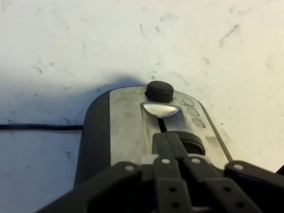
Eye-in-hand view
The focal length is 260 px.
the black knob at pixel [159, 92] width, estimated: 2.7 cm.
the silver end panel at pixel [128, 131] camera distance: 20.9 cm.
